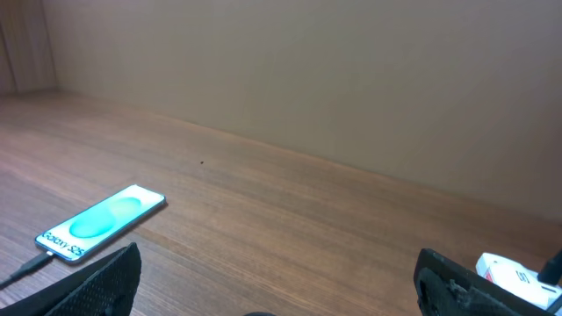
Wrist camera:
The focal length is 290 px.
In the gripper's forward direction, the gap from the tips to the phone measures 19.8 centimetres.
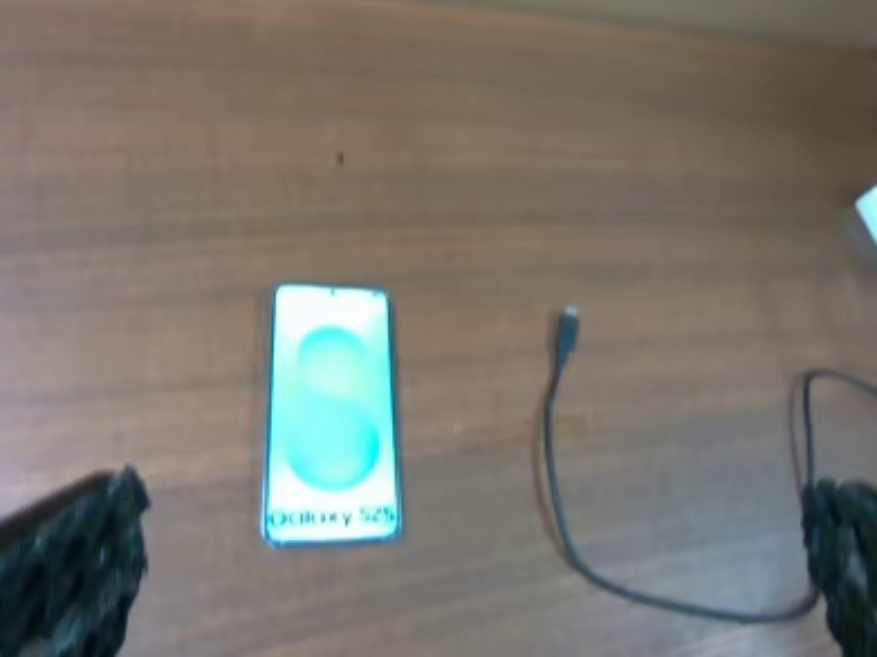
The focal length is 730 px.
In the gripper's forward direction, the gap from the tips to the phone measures 22.4 centimetres.
